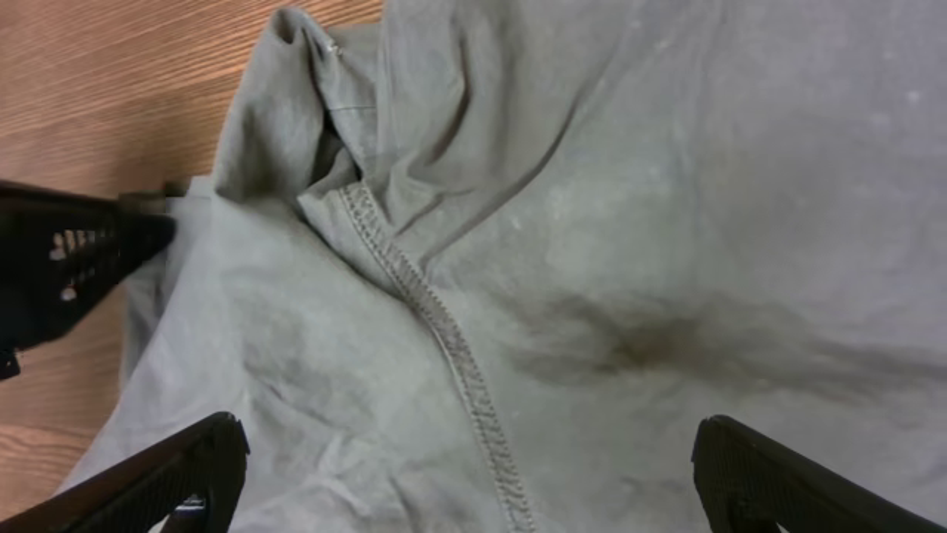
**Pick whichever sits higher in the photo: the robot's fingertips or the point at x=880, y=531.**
The robot's fingertips are higher in the photo.

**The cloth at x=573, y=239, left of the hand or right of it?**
Right.

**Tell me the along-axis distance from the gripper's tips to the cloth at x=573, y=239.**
0.124 meters along the approach axis.

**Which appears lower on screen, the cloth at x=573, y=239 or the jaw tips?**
In the image, the jaw tips appear lower than the cloth at x=573, y=239.

